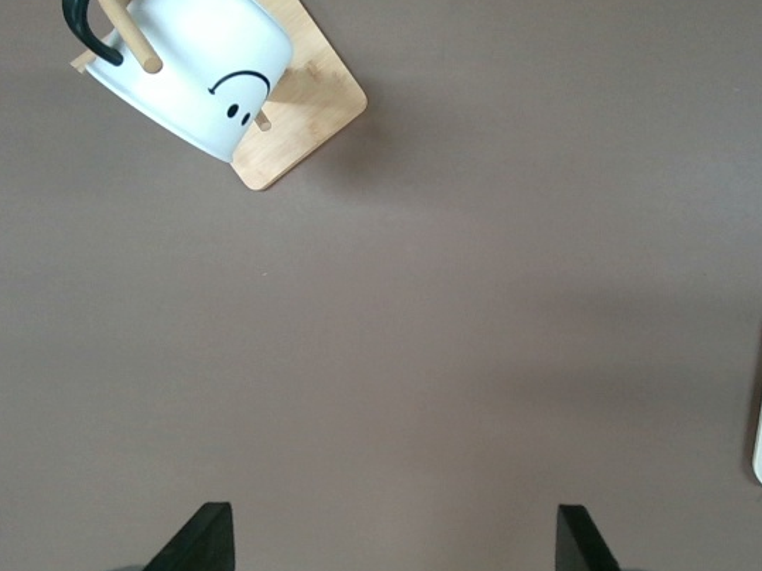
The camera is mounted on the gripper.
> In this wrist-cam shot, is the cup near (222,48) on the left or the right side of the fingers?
Left, judging by the image.
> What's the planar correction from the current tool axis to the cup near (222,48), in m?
Move the gripper 0.11 m left and 0.21 m up.
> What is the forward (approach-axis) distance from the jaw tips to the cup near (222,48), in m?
0.16 m more.
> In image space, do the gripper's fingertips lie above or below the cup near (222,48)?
In the picture, the gripper's fingertips are below the cup near (222,48).
